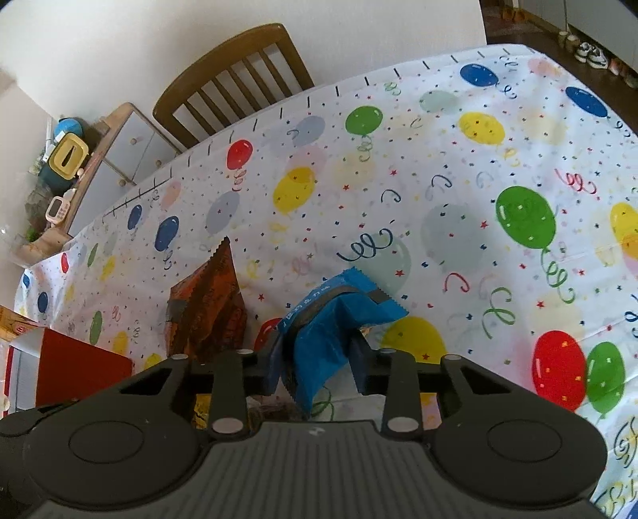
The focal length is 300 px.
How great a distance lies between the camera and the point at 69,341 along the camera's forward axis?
0.642 ft

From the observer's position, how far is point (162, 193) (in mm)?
377

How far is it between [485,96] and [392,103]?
9.5 cm

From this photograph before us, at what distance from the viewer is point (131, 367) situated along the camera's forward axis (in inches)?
10.06

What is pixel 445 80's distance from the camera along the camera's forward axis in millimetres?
244

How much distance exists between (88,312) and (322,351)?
1.364 feet

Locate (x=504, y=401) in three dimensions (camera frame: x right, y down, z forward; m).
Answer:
(0.046, 0.033, 0.057)

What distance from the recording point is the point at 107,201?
69.5 centimetres

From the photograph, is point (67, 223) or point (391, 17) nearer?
point (67, 223)

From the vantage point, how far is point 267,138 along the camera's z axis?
31.6 centimetres

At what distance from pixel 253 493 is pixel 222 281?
0.474 ft

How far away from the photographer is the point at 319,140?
0.28 meters

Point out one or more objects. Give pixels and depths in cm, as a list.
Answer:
- blue packet (331, 327): 12.9 cm

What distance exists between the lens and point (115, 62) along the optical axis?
660mm

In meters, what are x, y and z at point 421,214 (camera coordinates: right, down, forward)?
(0.073, -0.036, 0.196)

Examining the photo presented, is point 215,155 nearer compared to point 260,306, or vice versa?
point 260,306

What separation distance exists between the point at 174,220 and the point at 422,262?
28.5cm
